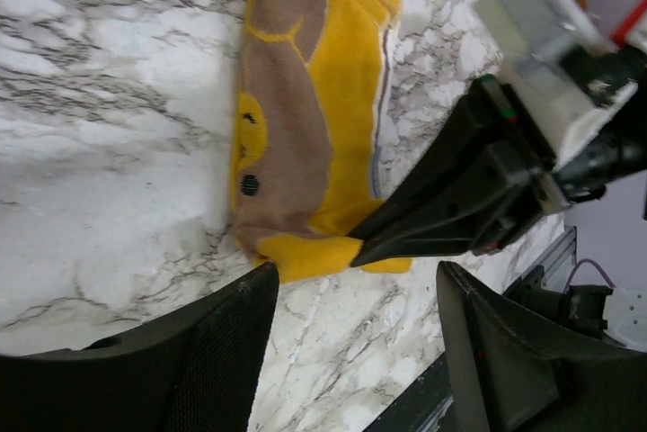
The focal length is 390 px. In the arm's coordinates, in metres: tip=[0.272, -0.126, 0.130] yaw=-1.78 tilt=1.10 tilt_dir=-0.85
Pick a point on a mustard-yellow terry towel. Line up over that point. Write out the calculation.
Mustard-yellow terry towel: at (314, 63)
Spot straight below the gripper: (204, 241)
Error right in the image ≈ 0.070 m
Error up in the image ≈ 0.114 m
Image right, in the arm's axes = (cos(yaw), sin(yaw)) = (cos(-1.78), sin(-1.78)) = (-0.208, -0.978)
Image up, in the arm's axes = (-sin(yaw), cos(yaw)) = (0.978, -0.208)
Move = error right × image right + error up × image up = 0.070 × (-0.208, -0.978) + 0.114 × (0.978, -0.208) = (0.097, -0.092) m
New position = tip + move = (0.272, -0.126) + (0.097, -0.092) = (0.369, -0.218) m
Length of the move = √(0.097² + (-0.092)²) = 0.134 m
Lined up already (within 0.02 m)? 0.134 ≥ 0.02, so no
